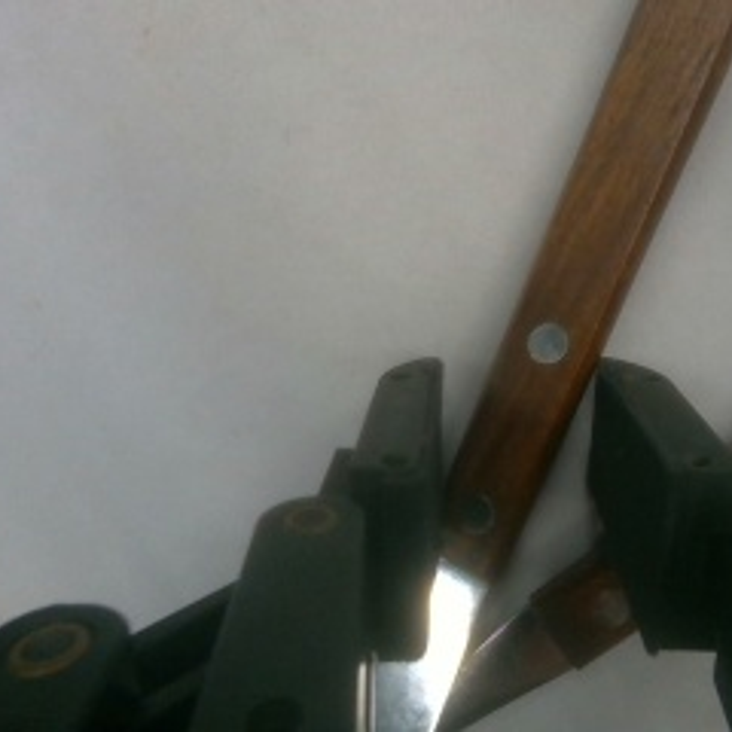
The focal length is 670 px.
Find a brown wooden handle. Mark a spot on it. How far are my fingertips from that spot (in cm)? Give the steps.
Where the fingertips would meet: at (512, 405), depth ≈ 11.2 cm
Brown wooden handle: at (681, 35), depth ≈ 8.3 cm
Forward = object depth − fingertip depth = 8.3 − 11.2 = -2.9 cm
Right of the fingertips ≈ 1.9 cm
Down from the fingertips ≈ -4.8 cm
Total distance = √(forward² + right² + down²) = √((-2.9)² + 1.9² + (-4.8)²) = 5.9 cm
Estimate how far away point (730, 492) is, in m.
0.07
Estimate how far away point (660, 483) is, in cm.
7.0
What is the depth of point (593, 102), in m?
0.11
